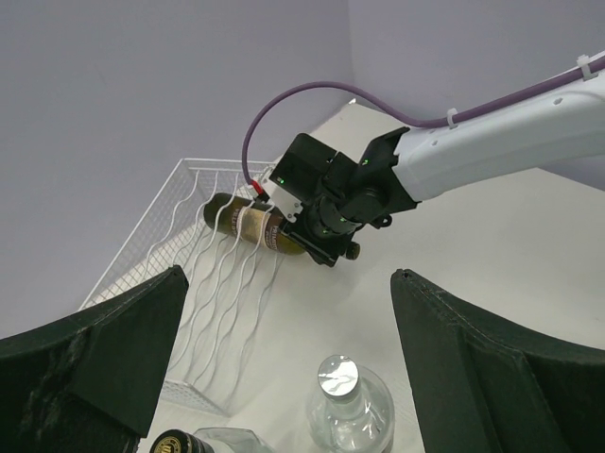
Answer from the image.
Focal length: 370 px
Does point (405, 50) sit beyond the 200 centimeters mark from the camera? no
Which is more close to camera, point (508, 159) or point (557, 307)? Point (508, 159) is nearer the lens.
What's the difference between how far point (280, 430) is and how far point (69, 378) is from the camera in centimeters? Something like 42 centimeters.
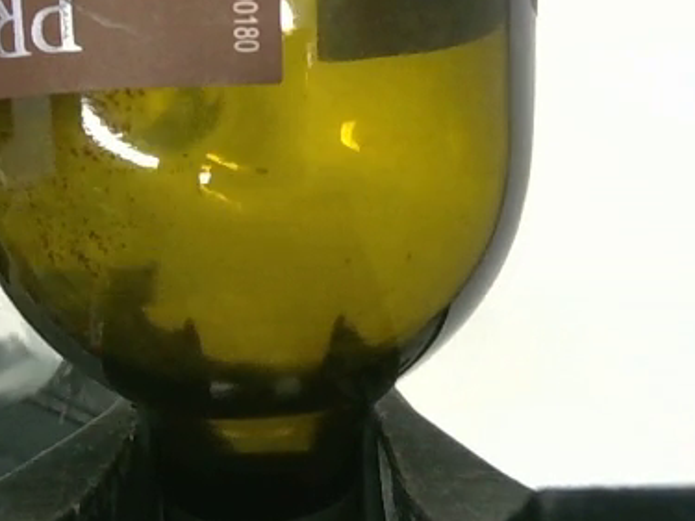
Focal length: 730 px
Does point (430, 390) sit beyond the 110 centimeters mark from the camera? no
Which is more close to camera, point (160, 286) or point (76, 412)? Point (160, 286) is nearer the lens.
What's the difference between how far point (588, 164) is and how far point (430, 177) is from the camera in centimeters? Something like 36 centimeters.
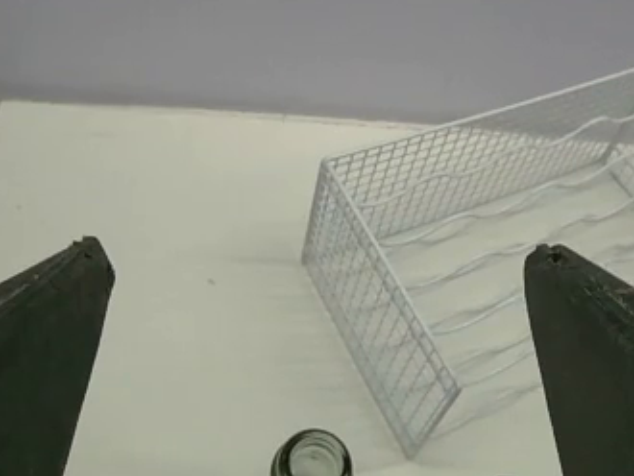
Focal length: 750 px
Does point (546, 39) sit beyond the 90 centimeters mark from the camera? no
